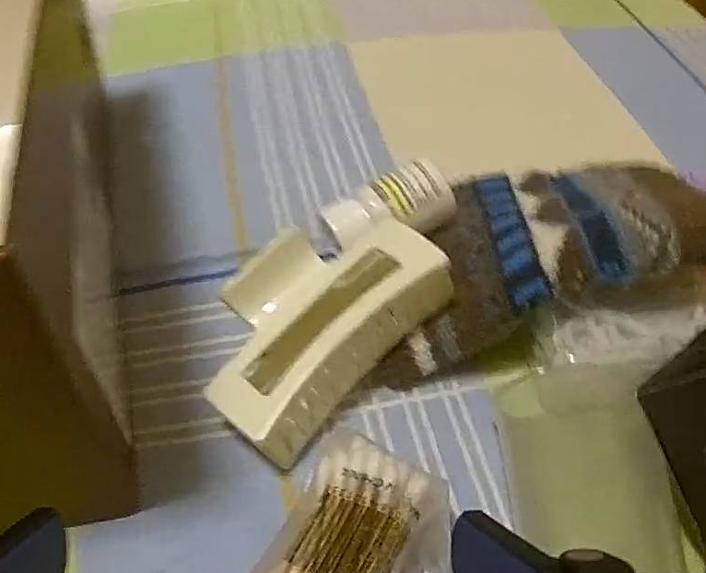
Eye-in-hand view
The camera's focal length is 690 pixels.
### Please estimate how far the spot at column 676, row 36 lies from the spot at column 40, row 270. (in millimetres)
Straight line: 452 millimetres.

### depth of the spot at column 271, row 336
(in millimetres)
I'd say 213 millimetres.

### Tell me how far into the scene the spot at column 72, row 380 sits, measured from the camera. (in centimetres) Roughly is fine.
The spot at column 72, row 380 sits about 15 centimetres away.

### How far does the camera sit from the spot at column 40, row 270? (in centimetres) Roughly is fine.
13 centimetres, roughly.

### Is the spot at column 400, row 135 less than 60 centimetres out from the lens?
Yes.

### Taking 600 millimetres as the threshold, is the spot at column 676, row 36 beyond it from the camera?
No.

